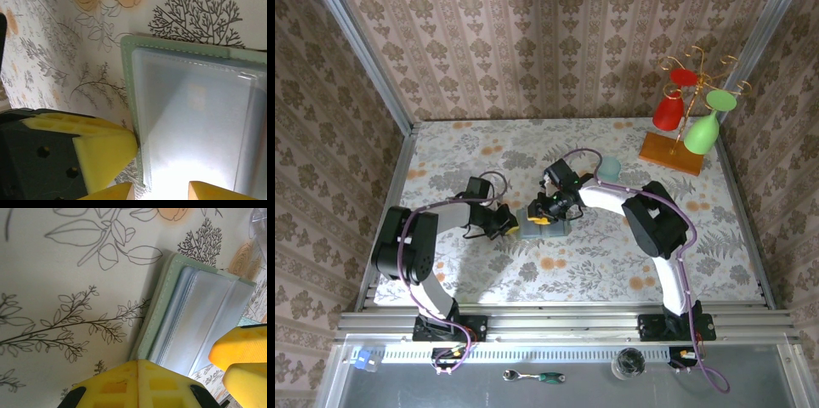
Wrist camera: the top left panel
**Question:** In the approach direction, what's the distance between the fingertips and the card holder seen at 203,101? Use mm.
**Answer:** 11 mm

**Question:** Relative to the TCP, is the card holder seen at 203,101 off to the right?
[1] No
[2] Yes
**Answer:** 2

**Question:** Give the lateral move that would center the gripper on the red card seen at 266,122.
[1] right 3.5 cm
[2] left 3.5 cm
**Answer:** 1

